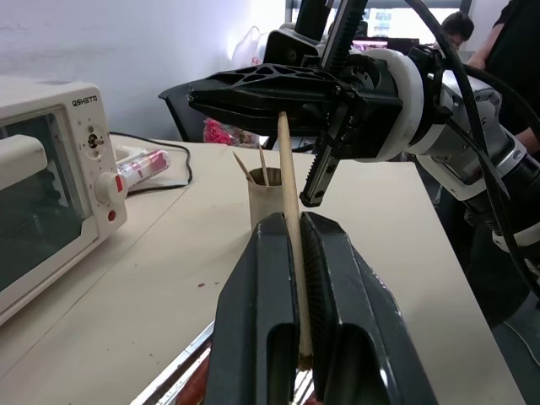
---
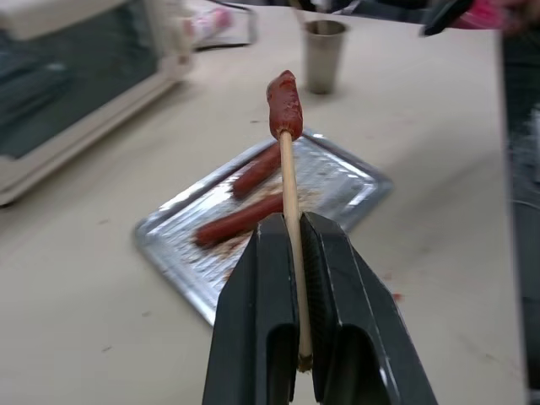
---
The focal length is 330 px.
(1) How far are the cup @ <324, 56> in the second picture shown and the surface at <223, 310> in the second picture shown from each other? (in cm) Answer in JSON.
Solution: {"answer_cm": 44.3}
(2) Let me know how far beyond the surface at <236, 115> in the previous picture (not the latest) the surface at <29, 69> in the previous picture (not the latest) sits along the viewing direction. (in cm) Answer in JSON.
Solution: {"answer_cm": 48.3}
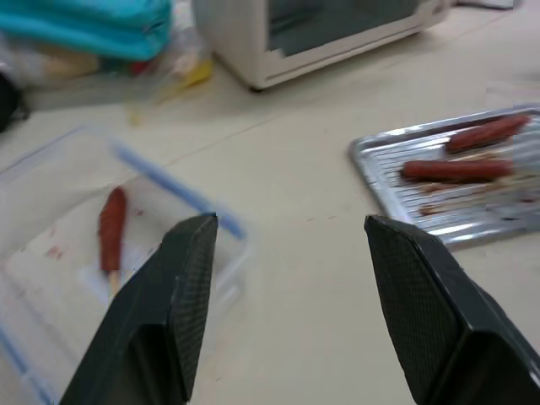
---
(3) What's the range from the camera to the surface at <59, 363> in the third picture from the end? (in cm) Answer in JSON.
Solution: {"answer_cm": 27.4}
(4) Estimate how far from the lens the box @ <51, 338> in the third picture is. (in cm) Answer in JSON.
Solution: {"answer_cm": 23.5}
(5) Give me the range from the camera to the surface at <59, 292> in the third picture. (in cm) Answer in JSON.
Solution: {"answer_cm": 26.1}
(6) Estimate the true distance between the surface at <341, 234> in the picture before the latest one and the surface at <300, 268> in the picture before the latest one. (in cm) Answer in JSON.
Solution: {"answer_cm": 1.3}
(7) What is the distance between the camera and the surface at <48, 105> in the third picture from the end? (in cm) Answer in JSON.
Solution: {"answer_cm": 26.8}
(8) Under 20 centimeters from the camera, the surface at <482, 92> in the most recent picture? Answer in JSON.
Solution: {"answer": false}
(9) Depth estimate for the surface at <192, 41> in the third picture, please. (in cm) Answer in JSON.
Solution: {"answer_cm": 44.4}
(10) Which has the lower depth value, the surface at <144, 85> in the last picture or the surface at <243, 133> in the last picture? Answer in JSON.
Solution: {"answer": "surface at <243, 133> in the last picture"}
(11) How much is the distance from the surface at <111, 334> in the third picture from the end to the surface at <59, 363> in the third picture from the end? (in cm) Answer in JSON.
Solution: {"answer_cm": 4.3}
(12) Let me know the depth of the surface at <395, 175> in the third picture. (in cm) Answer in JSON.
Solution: {"answer_cm": 31.1}
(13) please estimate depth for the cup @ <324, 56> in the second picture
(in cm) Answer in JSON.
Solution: {"answer_cm": 44.0}
